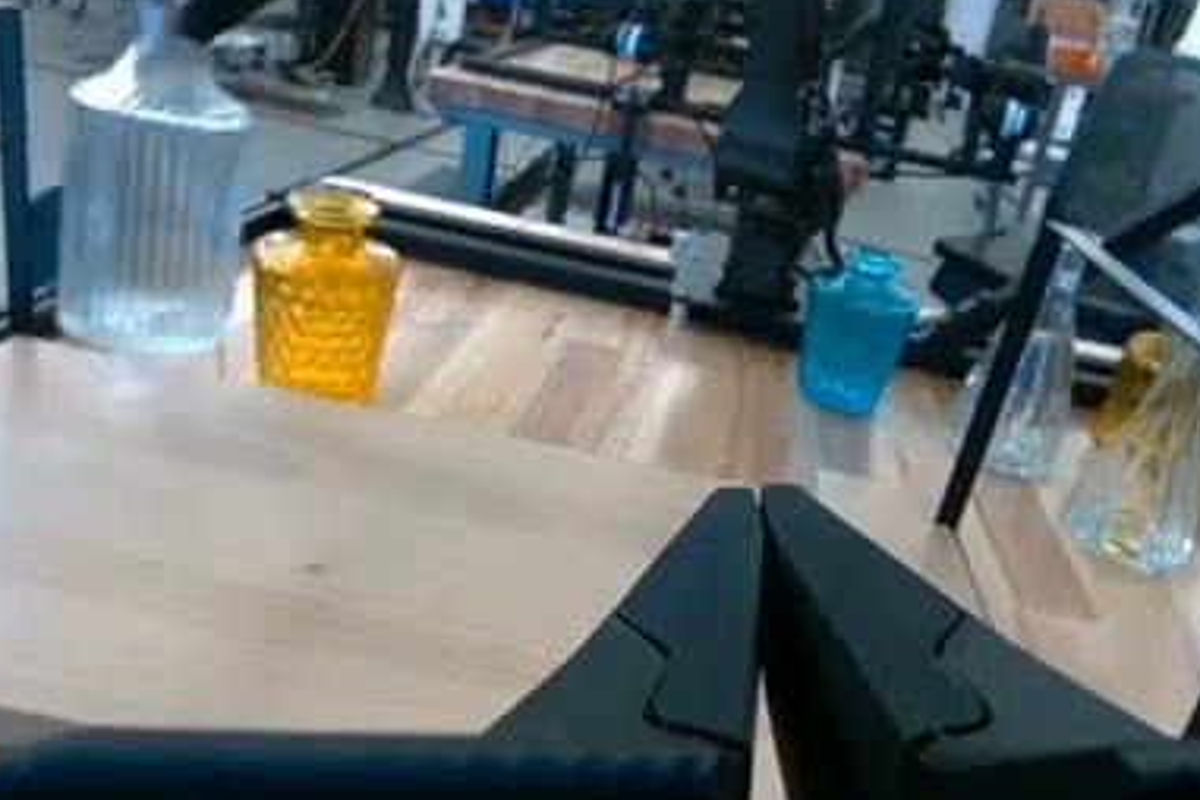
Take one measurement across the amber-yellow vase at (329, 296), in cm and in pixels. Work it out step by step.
Physical span ~ 6.6 cm
Edge pixels: (256, 296), (392, 296)
Span in the image = 392 - 256 = 136 px
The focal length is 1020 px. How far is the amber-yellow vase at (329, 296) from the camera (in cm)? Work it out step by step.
Depth = focal length * physical span / span in the image = 1020 * 6.6 / 136 = 49.5 cm
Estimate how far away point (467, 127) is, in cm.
188.8
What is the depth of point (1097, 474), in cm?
56.5
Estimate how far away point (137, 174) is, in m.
0.354
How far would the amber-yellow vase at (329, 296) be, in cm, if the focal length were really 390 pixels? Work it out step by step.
Depth = focal length * physical span / span in the image = 390 * 6.6 / 136 = 18.9 cm
